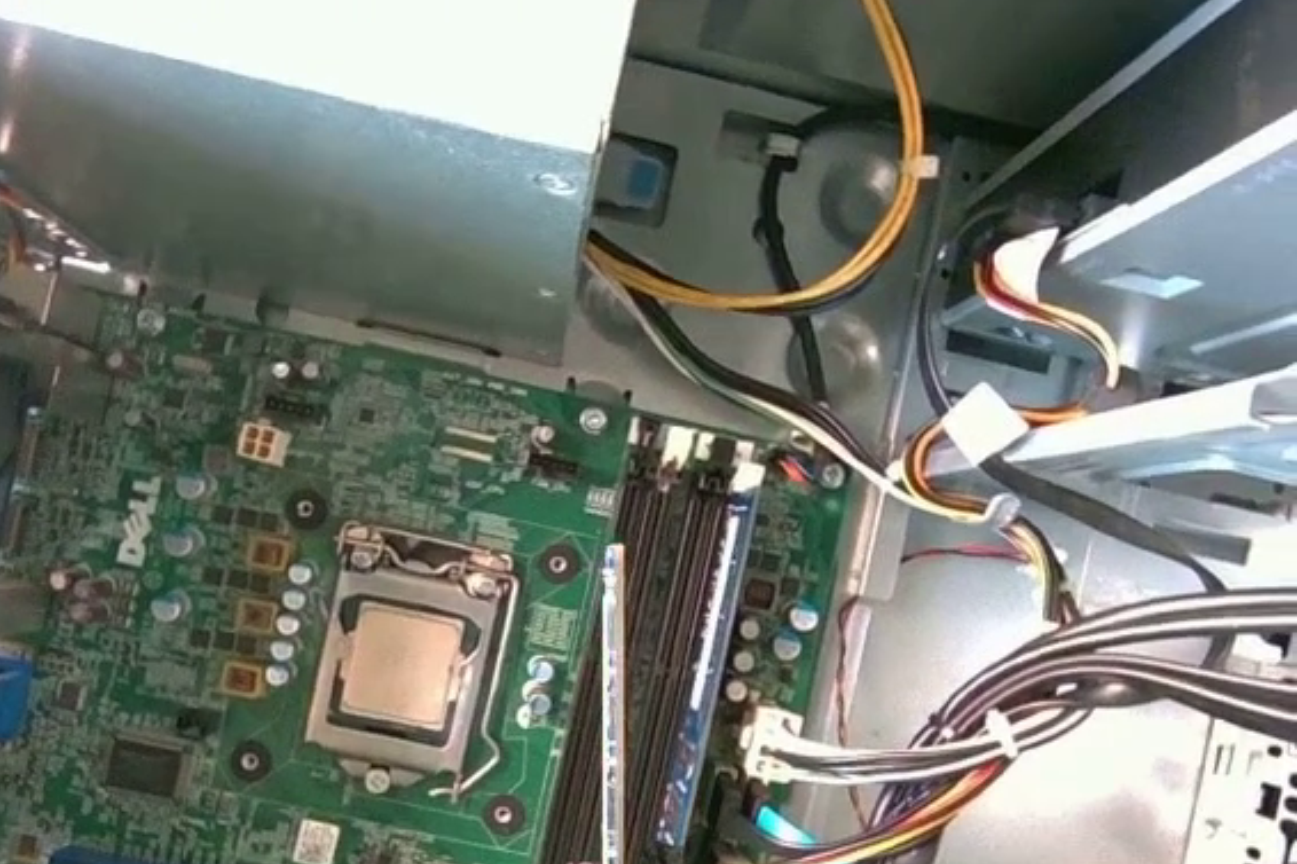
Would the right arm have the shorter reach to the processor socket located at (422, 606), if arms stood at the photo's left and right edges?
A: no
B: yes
A
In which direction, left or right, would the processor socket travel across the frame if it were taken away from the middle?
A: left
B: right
A
